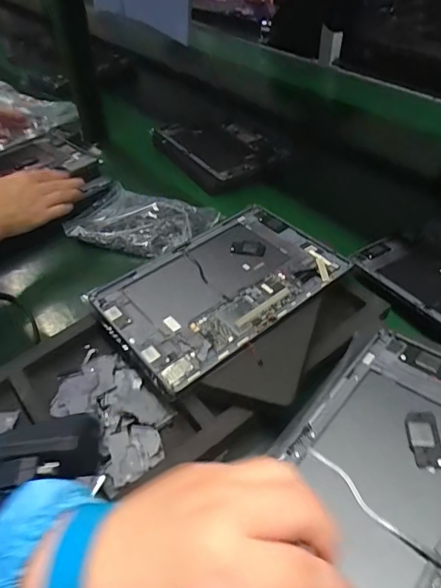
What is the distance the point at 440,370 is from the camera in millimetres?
351

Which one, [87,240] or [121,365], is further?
[87,240]

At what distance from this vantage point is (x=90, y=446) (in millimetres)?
257

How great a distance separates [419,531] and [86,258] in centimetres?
54.7

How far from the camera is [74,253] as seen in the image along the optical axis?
0.673 m

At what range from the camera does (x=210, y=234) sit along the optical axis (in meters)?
0.559

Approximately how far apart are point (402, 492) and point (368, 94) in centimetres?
103.6

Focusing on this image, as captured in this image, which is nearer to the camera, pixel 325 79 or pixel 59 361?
pixel 59 361

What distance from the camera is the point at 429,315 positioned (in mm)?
503

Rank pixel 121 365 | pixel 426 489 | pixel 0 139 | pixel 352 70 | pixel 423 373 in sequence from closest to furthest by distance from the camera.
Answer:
pixel 426 489 → pixel 423 373 → pixel 121 365 → pixel 0 139 → pixel 352 70

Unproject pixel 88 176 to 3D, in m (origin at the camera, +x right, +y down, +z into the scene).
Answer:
(-0.203, -0.180, 0.695)

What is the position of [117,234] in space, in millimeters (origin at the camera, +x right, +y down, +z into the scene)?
(-147, -85, 652)

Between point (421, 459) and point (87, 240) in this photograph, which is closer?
point (421, 459)

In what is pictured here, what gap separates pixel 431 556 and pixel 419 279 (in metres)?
0.349

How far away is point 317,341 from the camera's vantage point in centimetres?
46.8

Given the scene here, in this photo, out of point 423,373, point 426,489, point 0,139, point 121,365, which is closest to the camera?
point 426,489

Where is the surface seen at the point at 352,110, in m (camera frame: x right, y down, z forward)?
(0.345, -0.482, 1.189)

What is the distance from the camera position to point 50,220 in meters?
0.635

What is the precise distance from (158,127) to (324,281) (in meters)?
0.533

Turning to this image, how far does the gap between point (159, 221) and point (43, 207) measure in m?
0.159

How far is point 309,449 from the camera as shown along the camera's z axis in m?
0.316

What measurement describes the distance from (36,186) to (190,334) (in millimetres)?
317

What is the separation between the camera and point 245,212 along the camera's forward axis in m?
0.586
